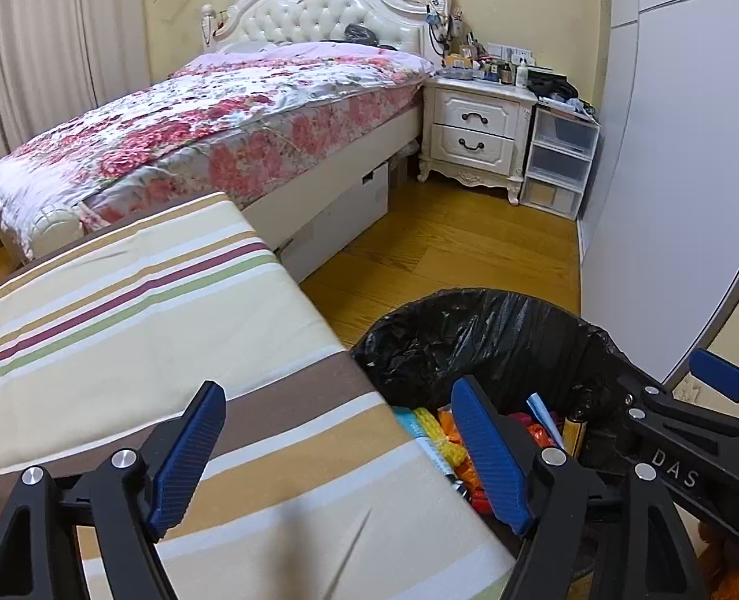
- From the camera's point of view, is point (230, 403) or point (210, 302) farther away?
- Point (210, 302)
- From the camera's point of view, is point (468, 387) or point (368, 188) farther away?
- Point (368, 188)
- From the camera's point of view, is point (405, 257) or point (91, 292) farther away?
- Point (405, 257)
